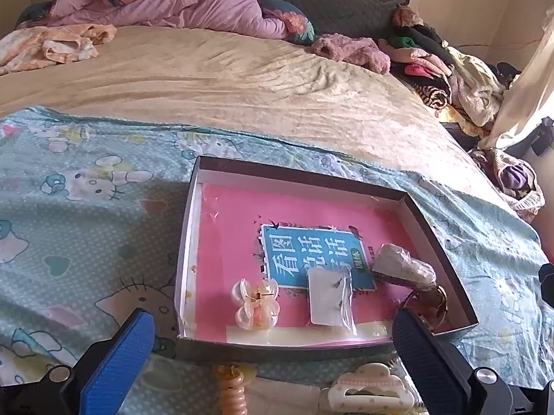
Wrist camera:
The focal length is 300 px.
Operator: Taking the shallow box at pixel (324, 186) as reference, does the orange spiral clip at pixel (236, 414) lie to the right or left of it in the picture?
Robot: left
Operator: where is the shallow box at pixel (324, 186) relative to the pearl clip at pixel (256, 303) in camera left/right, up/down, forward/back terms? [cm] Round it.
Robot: 8 centimetres right, then 11 centimetres up, then 16 centimetres forward
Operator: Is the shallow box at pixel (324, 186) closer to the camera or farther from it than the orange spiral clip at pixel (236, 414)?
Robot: farther
